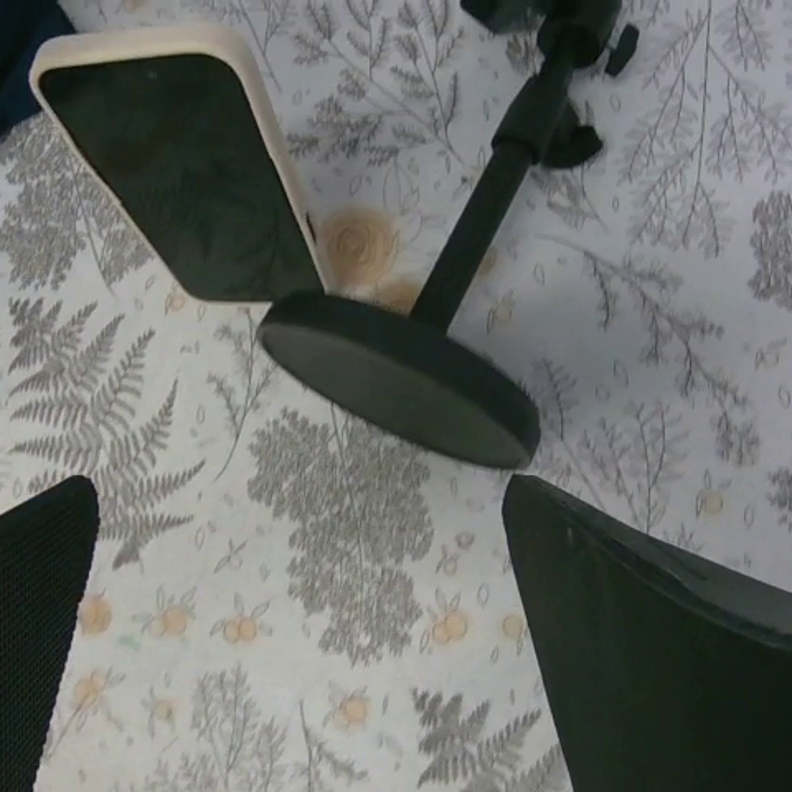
gripper tip distance to the phone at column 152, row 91 - 148 mm.
